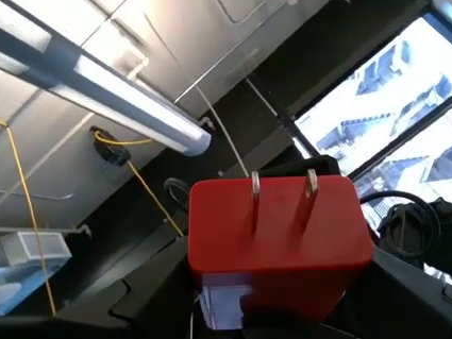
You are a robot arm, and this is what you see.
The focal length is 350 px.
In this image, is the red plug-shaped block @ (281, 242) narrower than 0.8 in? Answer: no
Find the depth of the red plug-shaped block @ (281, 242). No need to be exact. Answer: 0.09 m
